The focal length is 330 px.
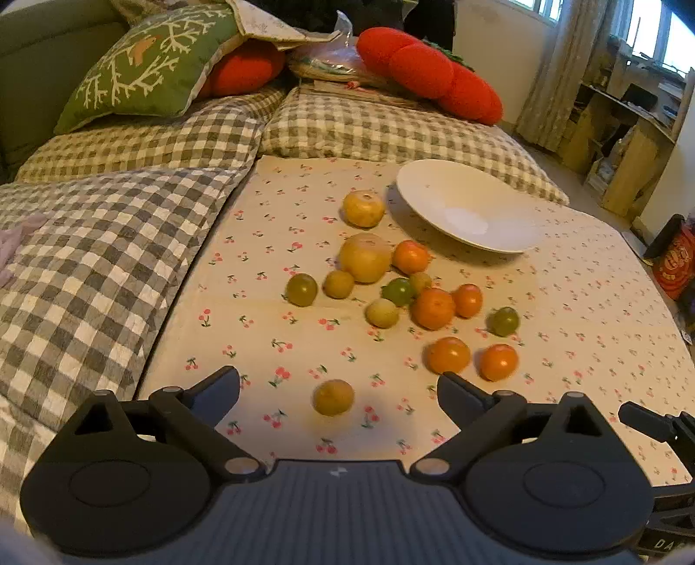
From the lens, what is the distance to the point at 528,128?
189.0 cm

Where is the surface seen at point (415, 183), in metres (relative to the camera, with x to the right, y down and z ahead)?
(0.109, -0.157, 0.420)

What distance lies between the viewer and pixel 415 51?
48.8cm

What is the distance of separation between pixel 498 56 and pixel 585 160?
3.423ft

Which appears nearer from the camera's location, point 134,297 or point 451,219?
point 134,297

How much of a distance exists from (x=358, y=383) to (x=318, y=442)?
6.0 centimetres

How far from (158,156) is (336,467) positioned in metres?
0.496

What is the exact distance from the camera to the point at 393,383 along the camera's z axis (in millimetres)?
256

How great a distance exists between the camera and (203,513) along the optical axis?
44mm

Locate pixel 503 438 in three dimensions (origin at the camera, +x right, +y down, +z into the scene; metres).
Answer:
(0.044, 0.038, 0.072)

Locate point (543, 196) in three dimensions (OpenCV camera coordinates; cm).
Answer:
(41.5, -20.1, 53.2)

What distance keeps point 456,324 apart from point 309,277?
0.492ft

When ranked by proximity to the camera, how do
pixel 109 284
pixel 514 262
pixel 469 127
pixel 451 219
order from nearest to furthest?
pixel 109 284, pixel 514 262, pixel 451 219, pixel 469 127

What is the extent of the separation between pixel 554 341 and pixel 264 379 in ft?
0.999

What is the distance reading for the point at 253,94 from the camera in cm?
56.2

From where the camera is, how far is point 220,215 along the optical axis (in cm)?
38.0

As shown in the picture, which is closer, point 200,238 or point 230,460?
point 230,460

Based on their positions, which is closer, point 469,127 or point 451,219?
point 451,219

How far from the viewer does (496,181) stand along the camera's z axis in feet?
1.454

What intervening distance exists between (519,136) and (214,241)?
2.624 meters

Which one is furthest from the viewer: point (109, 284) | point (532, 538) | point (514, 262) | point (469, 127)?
point (469, 127)

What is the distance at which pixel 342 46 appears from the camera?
1.955 ft

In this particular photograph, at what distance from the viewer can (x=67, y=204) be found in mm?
268
